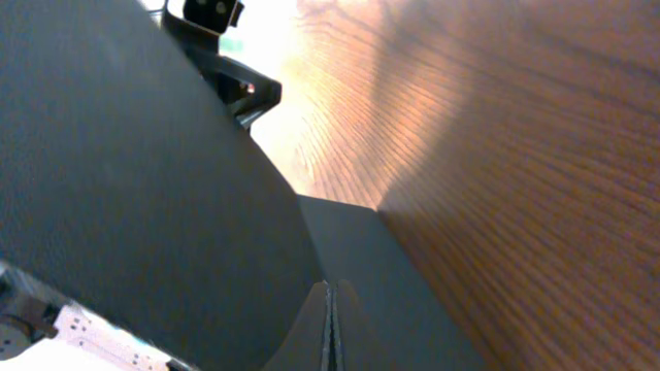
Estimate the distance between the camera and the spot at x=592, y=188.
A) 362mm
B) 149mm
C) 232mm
B
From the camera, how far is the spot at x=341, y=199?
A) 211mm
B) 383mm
B
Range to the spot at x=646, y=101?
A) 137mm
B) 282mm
A
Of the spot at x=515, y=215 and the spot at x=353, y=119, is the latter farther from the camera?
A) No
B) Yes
B
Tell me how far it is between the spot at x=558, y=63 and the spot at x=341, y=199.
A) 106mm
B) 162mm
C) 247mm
C
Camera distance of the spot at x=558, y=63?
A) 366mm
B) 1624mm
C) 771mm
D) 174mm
D
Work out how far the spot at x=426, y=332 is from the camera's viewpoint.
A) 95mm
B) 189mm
B
